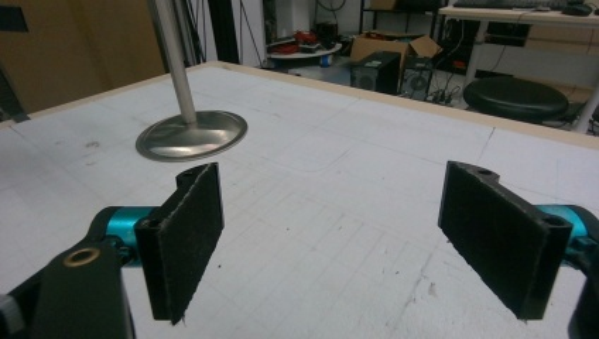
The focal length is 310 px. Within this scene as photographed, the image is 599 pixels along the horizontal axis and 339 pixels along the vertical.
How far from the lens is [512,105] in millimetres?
979

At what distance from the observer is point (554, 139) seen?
37.7 centimetres

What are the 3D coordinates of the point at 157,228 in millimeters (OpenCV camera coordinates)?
(-30, 12, 64)

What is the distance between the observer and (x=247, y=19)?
7.848ft

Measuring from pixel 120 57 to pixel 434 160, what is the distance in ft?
6.460

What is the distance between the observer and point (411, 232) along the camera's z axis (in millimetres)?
255

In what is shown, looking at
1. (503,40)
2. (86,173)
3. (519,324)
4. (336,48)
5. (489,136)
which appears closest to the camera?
(519,324)

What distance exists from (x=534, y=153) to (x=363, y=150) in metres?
0.194

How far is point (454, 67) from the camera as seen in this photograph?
255.0 centimetres

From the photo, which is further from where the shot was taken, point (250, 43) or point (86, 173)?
point (250, 43)

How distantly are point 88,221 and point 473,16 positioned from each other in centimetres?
158.7

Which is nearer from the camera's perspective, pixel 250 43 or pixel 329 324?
pixel 329 324

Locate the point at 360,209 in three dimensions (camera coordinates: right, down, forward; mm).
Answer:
(56, 37, 281)

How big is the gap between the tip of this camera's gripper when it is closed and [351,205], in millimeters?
181

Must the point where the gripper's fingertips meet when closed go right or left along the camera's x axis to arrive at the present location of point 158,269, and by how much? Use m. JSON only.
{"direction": "left", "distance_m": 0.039}

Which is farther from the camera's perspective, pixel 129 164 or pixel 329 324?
pixel 129 164

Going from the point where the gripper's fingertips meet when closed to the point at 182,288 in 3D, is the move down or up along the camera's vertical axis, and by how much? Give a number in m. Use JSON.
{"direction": "down", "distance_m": 0.022}

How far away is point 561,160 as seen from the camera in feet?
1.106

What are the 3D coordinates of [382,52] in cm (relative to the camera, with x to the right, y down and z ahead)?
(54.1, -75.9, 200.1)

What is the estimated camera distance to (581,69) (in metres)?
1.471

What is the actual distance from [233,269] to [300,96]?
361 millimetres

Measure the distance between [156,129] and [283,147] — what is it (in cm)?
18.6

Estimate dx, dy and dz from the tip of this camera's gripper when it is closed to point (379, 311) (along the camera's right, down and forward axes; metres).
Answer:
(0.043, 0.086, 0.086)

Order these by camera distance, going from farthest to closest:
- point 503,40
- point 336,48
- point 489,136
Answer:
1. point 336,48
2. point 503,40
3. point 489,136

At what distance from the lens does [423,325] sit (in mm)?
190

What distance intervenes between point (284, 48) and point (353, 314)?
3118 millimetres

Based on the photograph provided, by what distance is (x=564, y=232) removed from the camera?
0.062m
